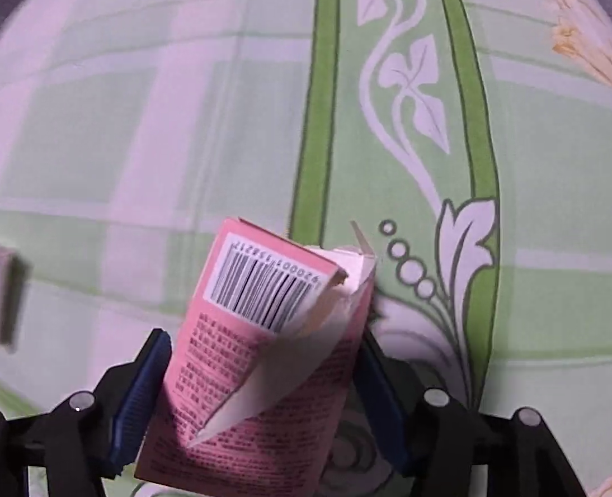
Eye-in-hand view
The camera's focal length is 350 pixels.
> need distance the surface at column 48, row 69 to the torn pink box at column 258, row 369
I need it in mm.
Approximately 294 millimeters
